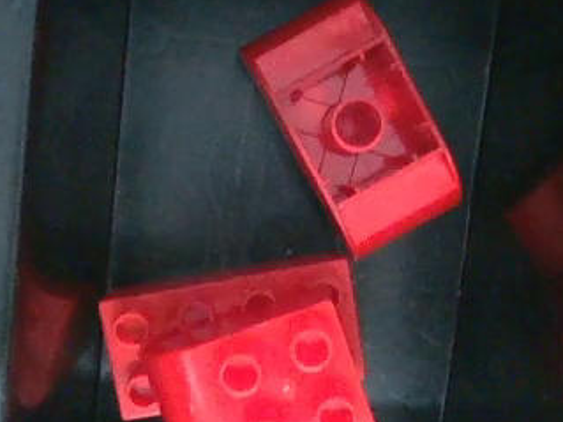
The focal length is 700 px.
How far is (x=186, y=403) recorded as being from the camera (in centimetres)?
15.0

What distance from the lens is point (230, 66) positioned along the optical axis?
18.9cm

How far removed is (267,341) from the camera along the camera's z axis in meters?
0.152

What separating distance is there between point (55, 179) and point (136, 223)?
59 millimetres

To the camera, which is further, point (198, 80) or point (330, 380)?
point (198, 80)

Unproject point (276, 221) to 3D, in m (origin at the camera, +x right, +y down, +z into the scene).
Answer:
(-0.002, 0.003, 0.192)

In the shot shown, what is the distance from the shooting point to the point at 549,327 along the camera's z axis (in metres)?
0.140

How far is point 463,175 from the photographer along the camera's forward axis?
0.193 meters

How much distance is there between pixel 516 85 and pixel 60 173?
11.0 centimetres

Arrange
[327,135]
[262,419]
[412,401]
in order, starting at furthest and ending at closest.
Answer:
[412,401] → [327,135] → [262,419]

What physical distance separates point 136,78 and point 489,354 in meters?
0.115

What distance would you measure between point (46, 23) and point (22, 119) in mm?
18

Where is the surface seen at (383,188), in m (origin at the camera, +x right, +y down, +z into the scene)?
(0.025, -0.005, 0.174)

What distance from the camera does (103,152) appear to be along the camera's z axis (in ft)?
0.559

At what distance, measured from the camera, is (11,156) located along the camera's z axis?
112mm

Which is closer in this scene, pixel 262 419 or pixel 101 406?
pixel 262 419

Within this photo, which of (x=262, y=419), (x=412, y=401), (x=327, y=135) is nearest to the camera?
(x=262, y=419)

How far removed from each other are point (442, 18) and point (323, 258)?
2.86 inches

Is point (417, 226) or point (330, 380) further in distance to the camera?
point (417, 226)

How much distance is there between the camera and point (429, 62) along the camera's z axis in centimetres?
19.1

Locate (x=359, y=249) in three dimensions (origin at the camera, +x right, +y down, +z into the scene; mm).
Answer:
(20, 10, 179)

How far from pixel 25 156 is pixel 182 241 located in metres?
0.081

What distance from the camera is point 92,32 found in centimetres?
14.9
